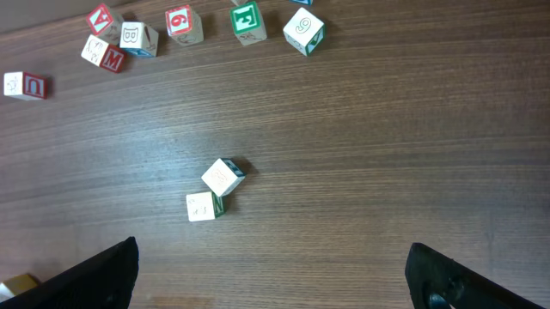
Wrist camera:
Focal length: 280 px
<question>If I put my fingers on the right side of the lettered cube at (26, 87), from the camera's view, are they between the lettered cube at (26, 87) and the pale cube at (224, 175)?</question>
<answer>Yes</answer>
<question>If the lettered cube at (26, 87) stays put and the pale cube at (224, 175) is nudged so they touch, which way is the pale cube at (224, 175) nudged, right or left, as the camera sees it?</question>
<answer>Left</answer>
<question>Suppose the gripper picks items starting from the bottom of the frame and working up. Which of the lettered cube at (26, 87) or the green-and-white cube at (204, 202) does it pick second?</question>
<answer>The lettered cube</answer>
